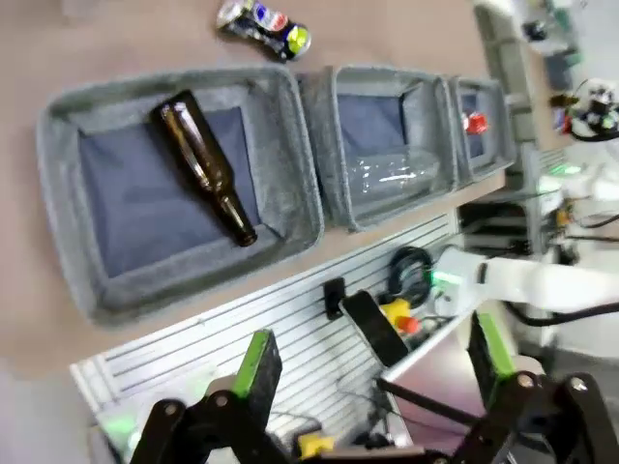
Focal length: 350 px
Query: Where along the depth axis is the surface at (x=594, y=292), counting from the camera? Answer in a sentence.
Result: From the lens, the surface at (x=594, y=292) is about 0.603 m away.
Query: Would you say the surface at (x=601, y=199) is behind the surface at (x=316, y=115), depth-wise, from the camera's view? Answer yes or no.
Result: Yes
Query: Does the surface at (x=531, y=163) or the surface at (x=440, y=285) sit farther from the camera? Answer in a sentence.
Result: In terms of distance to the camera, between the surface at (x=531, y=163) and the surface at (x=440, y=285) the larger belongs to the surface at (x=531, y=163).
